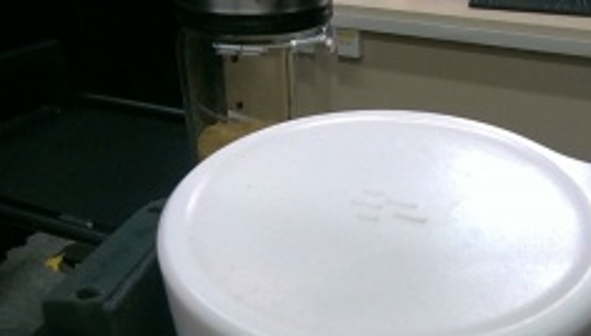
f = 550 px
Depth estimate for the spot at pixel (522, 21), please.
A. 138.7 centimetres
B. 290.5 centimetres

A

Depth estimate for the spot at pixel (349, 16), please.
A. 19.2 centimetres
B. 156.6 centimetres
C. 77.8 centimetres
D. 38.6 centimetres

B

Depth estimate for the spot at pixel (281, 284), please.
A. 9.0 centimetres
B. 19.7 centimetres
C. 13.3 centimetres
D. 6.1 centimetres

D

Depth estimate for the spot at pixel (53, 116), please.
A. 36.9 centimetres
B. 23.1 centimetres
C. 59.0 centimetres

A

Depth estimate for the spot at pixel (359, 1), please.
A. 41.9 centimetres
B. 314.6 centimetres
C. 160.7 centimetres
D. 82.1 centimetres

C

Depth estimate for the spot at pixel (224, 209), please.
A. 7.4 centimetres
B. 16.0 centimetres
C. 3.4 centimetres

A

